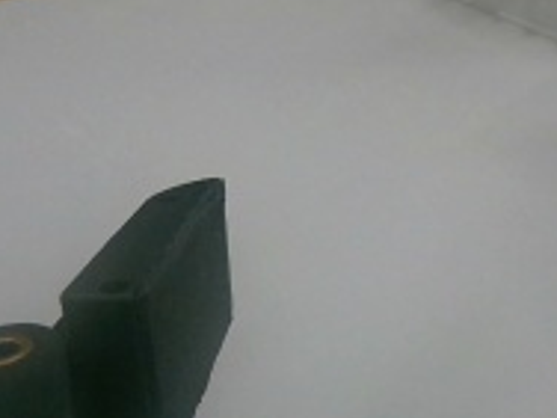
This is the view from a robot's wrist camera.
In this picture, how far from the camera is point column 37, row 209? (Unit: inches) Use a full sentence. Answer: The range from the camera to point column 37, row 209 is 9.7 inches.
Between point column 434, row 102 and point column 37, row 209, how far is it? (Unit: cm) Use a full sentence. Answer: A straight line from point column 37, row 209 to point column 434, row 102 would be 19.1 centimeters long.
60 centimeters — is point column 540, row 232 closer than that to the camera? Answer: Yes.
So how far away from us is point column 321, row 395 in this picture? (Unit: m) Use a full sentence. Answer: Relative to the camera, point column 321, row 395 sits at a depth of 0.184 meters.
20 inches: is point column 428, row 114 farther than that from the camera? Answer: No.
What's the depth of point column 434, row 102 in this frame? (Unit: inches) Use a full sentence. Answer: From the viewpoint of this photo, point column 434, row 102 is 12.8 inches away.
